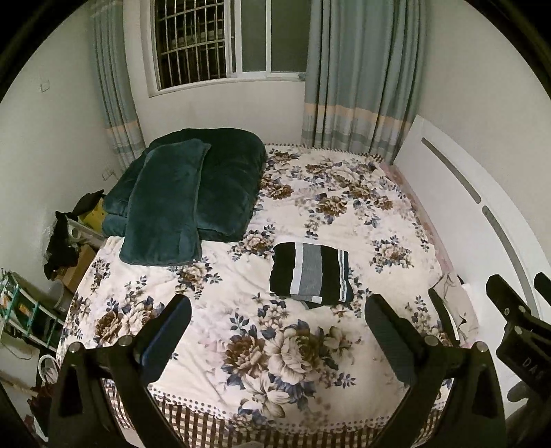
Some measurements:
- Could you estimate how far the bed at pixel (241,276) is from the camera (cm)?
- about 75.9 cm
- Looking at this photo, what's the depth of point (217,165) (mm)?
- about 958 mm
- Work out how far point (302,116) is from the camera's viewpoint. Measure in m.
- about 1.415 m
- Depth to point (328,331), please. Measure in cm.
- about 62.3 cm
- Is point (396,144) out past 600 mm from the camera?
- yes
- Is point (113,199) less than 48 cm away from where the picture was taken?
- no
